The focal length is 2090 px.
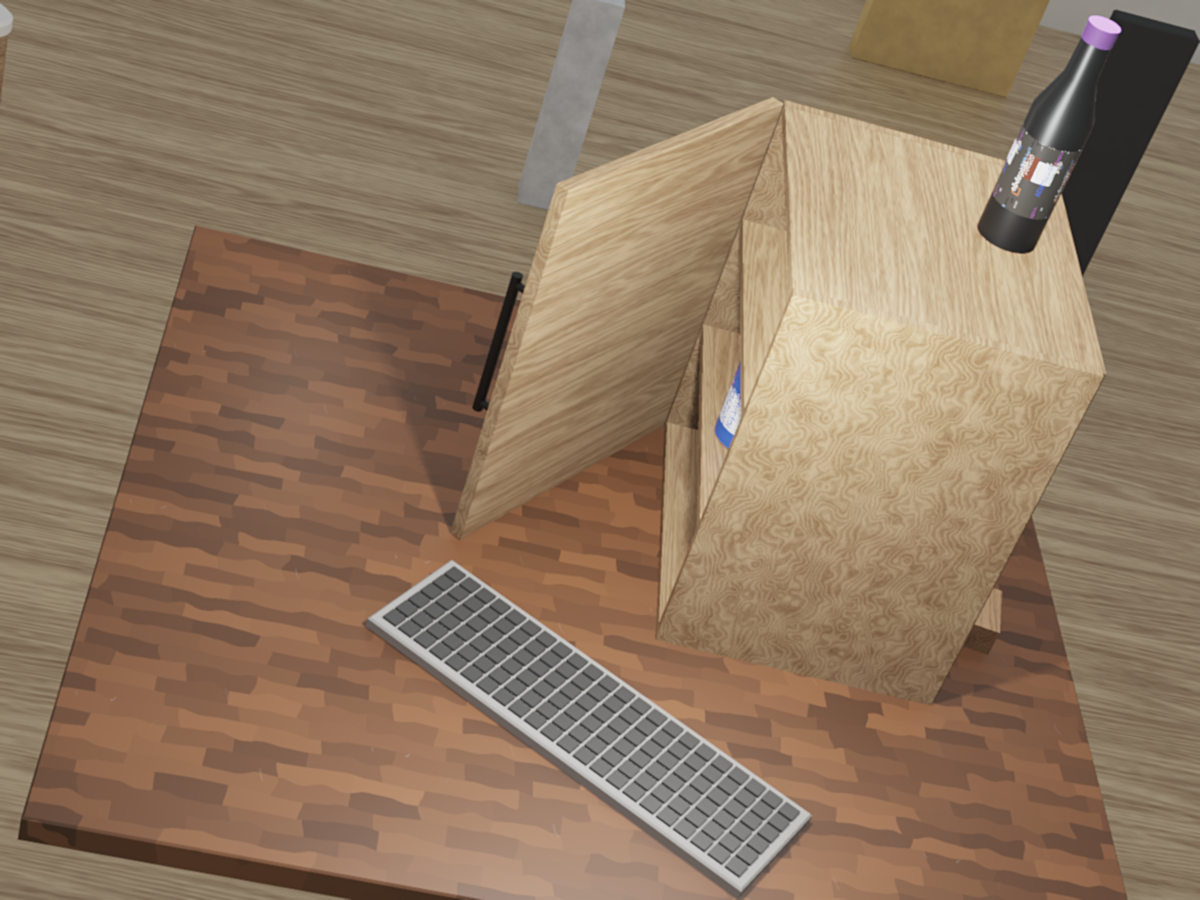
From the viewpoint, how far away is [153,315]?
370.7 cm

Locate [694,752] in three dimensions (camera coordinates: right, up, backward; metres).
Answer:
(0.088, -0.281, -1.941)

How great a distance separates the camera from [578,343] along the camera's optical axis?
6.729ft

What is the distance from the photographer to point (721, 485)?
1949 millimetres

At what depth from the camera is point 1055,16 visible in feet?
19.05

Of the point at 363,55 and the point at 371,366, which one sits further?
the point at 363,55

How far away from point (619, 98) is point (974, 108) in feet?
3.36

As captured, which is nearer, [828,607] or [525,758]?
[525,758]

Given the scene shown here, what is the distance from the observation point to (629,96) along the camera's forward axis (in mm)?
4834

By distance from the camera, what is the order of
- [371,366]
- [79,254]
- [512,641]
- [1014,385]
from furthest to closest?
[79,254], [371,366], [512,641], [1014,385]

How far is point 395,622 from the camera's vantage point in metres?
1.96

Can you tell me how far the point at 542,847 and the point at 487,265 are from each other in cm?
241.6

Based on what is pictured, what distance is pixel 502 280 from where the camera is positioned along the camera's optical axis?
409.7 cm

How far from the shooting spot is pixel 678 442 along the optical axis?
2.32 metres

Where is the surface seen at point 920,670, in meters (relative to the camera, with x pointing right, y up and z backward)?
(0.319, -0.220, -2.078)

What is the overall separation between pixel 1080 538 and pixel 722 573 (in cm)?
209.4

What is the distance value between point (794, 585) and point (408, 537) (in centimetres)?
38.9
